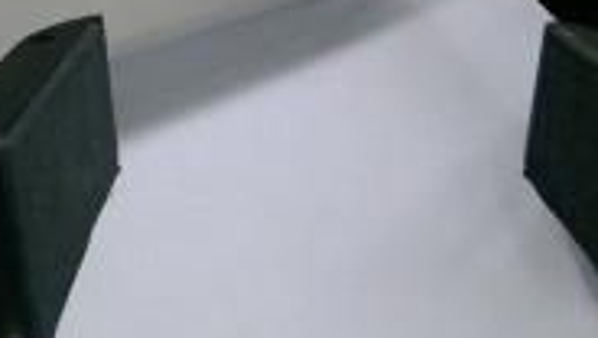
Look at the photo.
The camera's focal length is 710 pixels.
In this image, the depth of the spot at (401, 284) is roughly 0.316 m.
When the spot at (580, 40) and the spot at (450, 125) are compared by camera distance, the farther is the spot at (450, 125).
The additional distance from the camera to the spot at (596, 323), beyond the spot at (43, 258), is 0.284 m.
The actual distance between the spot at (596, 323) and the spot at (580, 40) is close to 0.302 m.
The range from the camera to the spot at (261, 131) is 0.325 m.
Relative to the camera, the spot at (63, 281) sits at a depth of 0.089 m.
